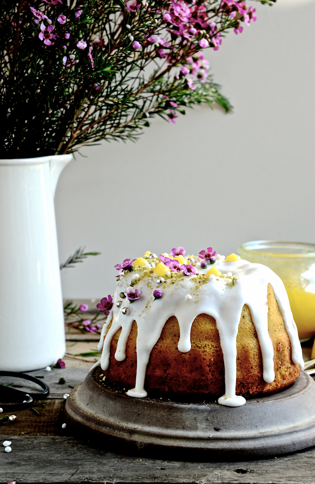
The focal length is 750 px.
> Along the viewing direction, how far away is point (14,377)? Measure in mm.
Point (14,377) sits about 819 millimeters away.
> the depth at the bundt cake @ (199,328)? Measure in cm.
That's 66.2 centimeters.
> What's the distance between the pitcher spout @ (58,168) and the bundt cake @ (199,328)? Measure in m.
It comes to 0.298 meters.
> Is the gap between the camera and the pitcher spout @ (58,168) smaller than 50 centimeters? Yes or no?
No.
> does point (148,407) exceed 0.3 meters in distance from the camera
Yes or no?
Yes.
